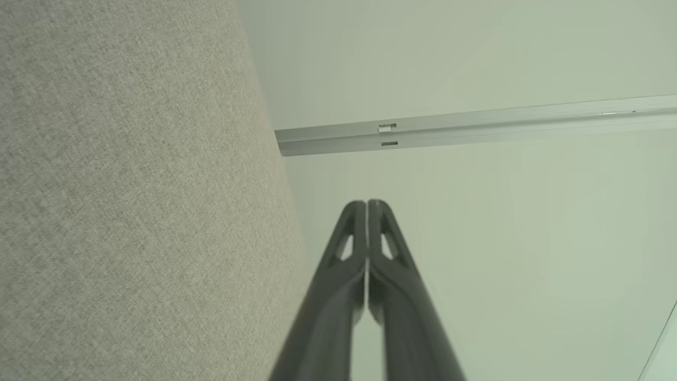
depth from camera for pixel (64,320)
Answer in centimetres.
Roughly 15.1cm
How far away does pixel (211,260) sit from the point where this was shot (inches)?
Roughly 10.3in
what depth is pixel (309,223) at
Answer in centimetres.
Roughly 86.5cm
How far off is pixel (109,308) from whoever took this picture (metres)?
Roughly 0.174m
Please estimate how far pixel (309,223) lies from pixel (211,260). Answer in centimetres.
Roughly 60.5cm
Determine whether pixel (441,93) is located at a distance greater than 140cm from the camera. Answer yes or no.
No
